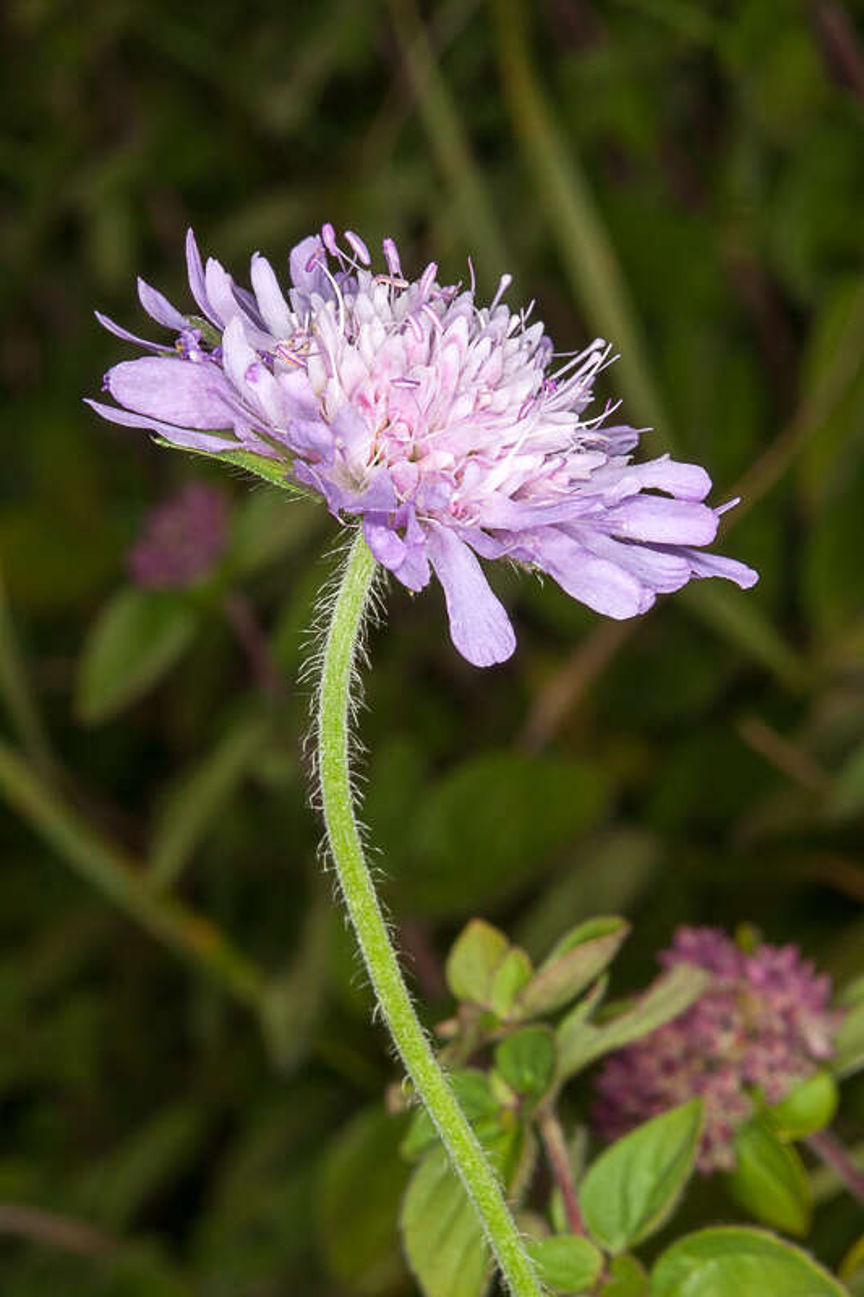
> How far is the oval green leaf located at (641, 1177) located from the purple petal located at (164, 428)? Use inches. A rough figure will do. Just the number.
2
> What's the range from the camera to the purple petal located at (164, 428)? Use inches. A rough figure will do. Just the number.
5
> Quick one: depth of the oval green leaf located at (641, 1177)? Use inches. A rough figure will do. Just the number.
5
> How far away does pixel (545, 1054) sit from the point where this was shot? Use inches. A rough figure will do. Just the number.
5
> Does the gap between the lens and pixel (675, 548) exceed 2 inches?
yes
